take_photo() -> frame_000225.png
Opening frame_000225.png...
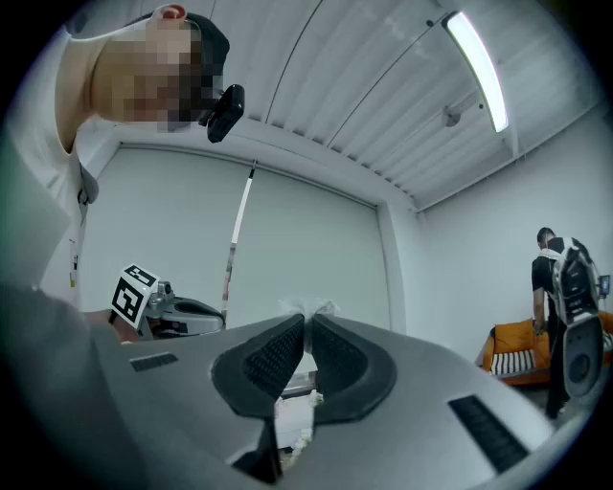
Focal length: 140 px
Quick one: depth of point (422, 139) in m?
Approximately 1.24 m
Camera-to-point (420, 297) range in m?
Approximately 1.63 m
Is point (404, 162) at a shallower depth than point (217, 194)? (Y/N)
N
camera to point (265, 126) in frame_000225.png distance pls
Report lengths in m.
Approximately 1.25 m
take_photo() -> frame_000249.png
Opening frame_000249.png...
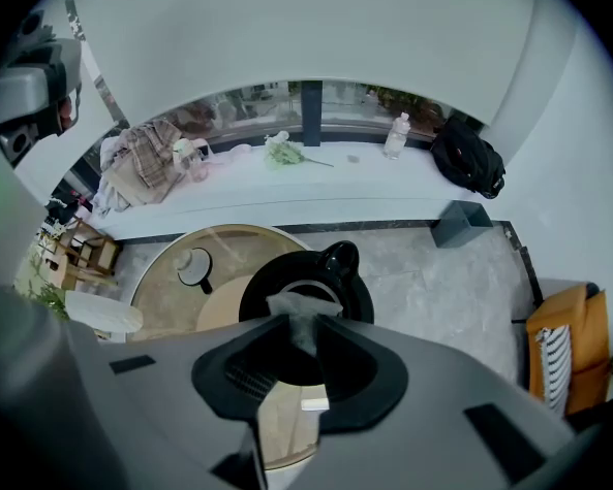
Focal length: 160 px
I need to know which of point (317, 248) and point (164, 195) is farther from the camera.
Point (317, 248)
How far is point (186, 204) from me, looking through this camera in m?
Approximately 0.58 m
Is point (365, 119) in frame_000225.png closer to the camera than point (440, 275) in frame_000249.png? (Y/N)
N
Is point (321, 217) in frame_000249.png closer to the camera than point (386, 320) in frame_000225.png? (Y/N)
Y
